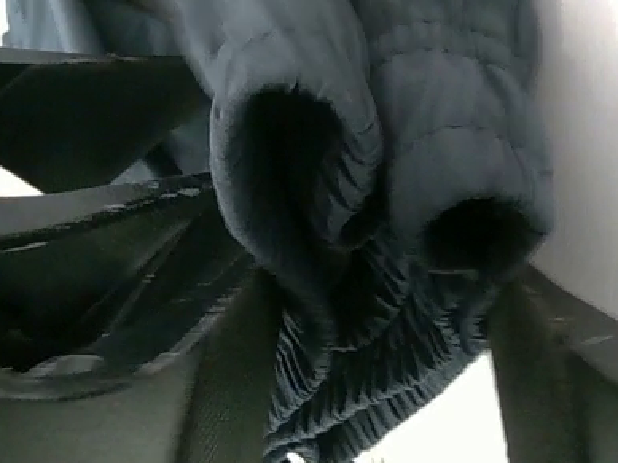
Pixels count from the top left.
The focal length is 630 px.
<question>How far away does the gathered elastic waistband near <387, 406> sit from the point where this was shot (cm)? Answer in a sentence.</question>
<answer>The picture puts the gathered elastic waistband near <387, 406> at a depth of 15.8 cm.</answer>
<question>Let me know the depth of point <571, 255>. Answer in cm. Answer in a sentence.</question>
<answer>Along the camera's viewing axis, point <571, 255> is 14.4 cm out.</answer>
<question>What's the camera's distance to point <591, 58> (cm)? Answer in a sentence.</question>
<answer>The picture puts point <591, 58> at a depth of 13.1 cm.</answer>
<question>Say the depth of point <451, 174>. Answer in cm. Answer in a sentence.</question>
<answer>The range from the camera to point <451, 174> is 11.9 cm.</answer>
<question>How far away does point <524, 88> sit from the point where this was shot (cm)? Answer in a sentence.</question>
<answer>The z-distance from the camera to point <524, 88> is 13.8 cm.</answer>
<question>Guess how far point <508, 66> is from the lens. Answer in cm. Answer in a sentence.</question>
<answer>Point <508, 66> lies at roughly 13.1 cm from the camera.</answer>
